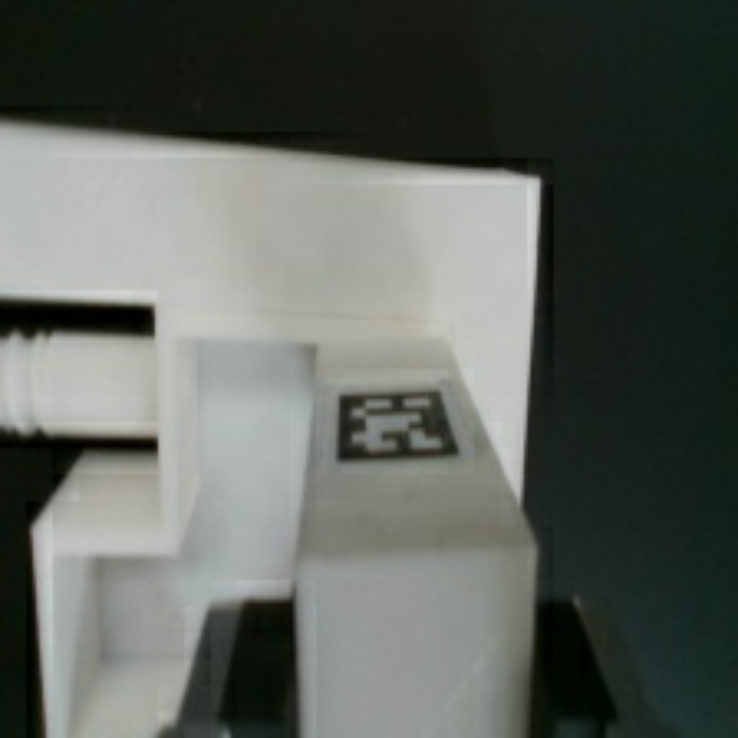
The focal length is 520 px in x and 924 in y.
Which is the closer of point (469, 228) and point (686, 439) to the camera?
point (469, 228)

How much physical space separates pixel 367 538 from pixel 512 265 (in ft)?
0.246

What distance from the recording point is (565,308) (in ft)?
0.529

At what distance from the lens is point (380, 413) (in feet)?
0.293

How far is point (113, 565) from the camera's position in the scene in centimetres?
15.8

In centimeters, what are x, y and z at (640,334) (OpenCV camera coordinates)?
(8.4, -0.5, 16.5)

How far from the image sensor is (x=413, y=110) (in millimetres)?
149

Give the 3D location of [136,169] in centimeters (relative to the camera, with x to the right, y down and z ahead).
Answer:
(-5.3, -2.4, 11.6)

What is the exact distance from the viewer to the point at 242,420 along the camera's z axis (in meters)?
0.156

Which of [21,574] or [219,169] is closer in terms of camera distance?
[219,169]

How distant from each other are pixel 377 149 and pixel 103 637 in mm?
118

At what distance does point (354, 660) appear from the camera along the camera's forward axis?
6.6 centimetres

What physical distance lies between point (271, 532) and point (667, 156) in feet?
0.449

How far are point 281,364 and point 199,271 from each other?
0.038 meters

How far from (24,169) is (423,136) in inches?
3.89

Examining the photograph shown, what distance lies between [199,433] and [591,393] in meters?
0.121

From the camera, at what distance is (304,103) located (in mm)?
146

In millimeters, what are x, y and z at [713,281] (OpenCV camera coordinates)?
(107, -14, 165)

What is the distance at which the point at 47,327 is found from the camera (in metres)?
0.146

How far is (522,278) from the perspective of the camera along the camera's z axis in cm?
12.8

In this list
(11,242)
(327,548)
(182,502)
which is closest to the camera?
(327,548)

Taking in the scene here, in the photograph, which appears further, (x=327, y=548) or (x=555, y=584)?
(x=555, y=584)

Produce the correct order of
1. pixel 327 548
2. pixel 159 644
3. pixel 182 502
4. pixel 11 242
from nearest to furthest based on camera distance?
pixel 327 548 < pixel 11 242 < pixel 182 502 < pixel 159 644
